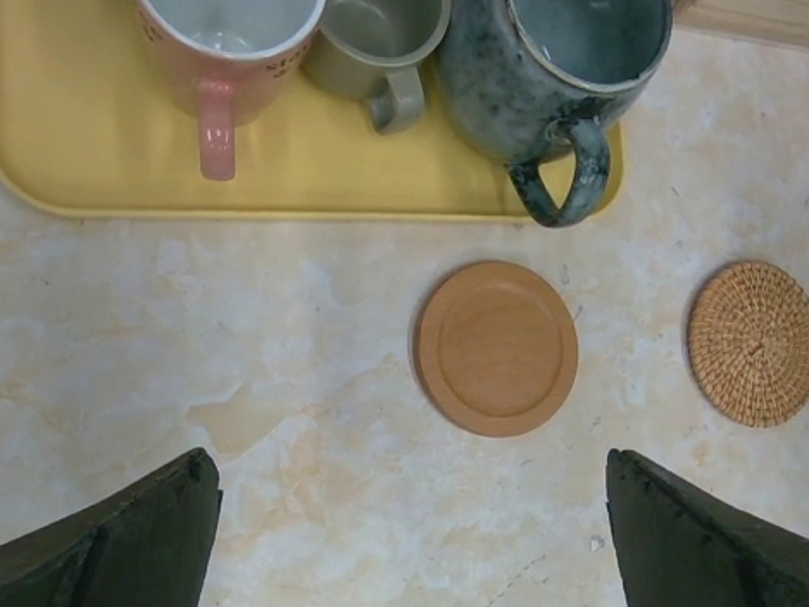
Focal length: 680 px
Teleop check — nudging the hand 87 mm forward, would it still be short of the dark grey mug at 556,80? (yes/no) Yes
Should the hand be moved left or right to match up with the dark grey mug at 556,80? right
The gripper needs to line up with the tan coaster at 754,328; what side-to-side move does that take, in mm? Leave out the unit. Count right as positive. 201
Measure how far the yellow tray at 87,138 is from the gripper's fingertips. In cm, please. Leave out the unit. 23.7
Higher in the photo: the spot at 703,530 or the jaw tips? The jaw tips
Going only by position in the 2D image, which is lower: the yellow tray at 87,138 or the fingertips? The fingertips
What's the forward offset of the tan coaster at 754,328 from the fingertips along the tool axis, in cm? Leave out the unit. 19.9
